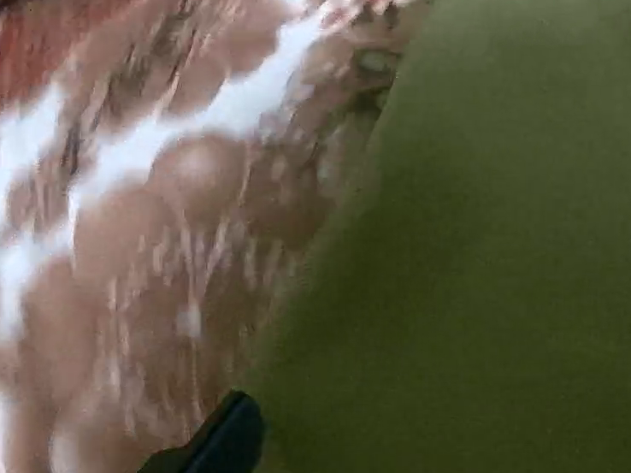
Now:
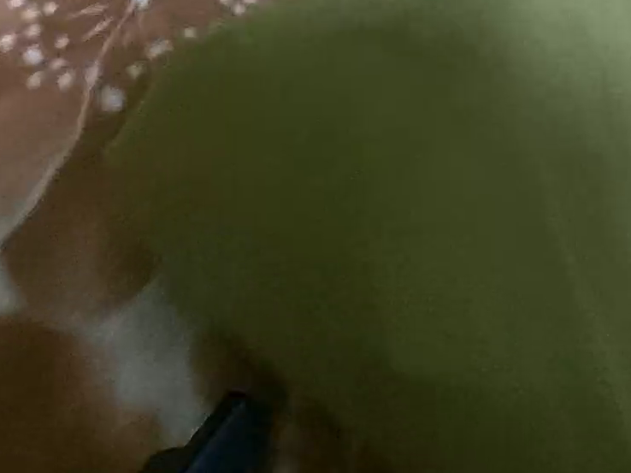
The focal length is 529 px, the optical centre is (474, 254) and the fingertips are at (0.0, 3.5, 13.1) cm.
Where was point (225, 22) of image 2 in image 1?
[268, 306]
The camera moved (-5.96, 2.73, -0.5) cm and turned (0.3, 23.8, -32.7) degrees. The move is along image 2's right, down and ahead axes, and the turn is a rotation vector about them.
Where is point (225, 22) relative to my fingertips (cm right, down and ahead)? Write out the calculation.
Same point in image 1: (268, 306)
Lens distortion: too large to triangulate
Estimated depth ≈ 14.3 cm
Right of the camera ≈ -7.9 cm
Down from the camera ≈ -7.4 cm
Offset = (right, down, depth) − fingertips = (-7.9, -7.4, 14.3) − (0.0, 3.5, 13.1) = (-7.9, -10.9, 1.2) cm
If I closed now, would that point be between the fingertips? no
